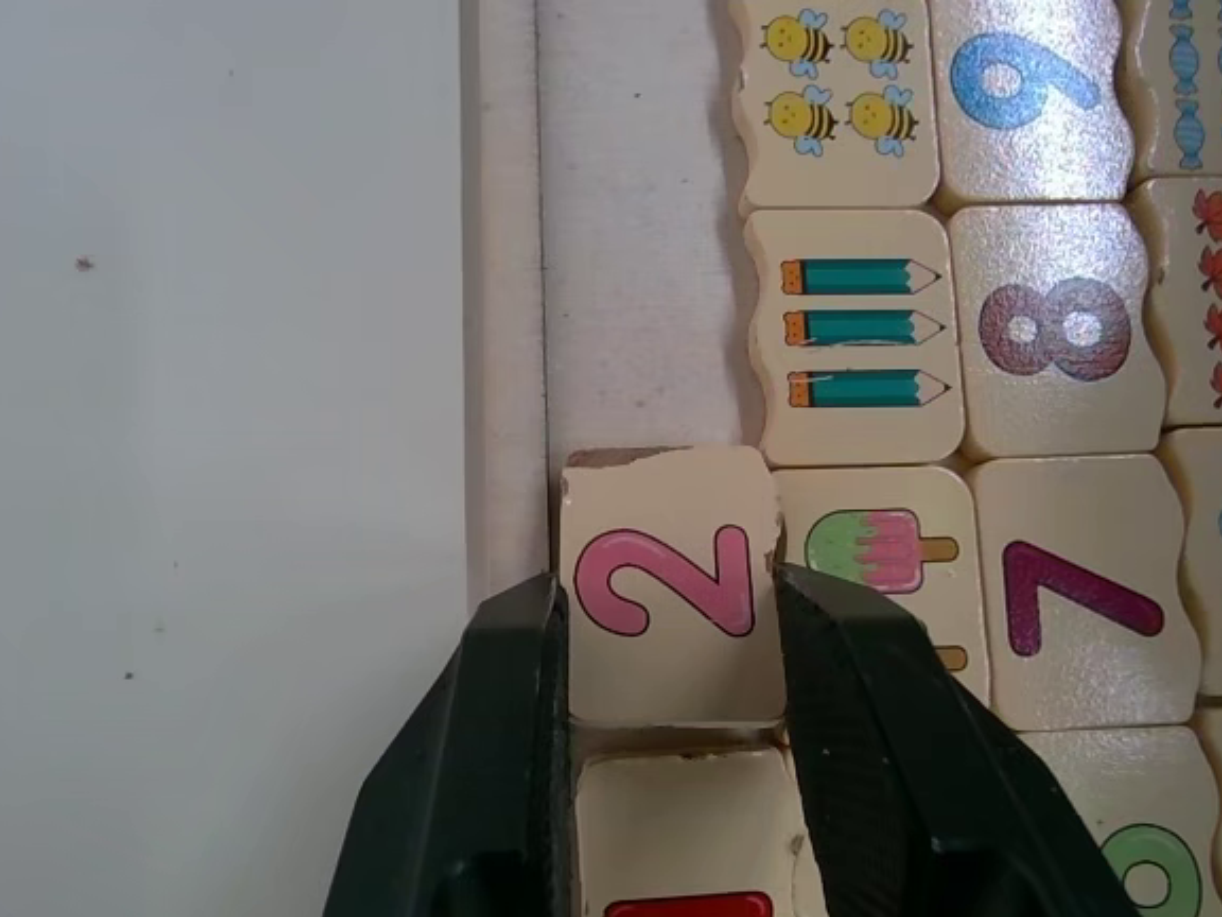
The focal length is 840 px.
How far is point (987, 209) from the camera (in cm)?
11.4
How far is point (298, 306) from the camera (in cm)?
11.4
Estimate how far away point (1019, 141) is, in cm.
11.5
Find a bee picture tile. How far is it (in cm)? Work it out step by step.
Position in the image: (834, 115)
Edges: (734, 107), (931, 97)
Size in pixels = √((931 - 734)² + (107 - 97)²) = 197 px
Physical size ≈ 2.8 cm
Distance from the camera = focal length × physical size / size in pixels = 840 × 2.8 / 197 = 11.9 cm
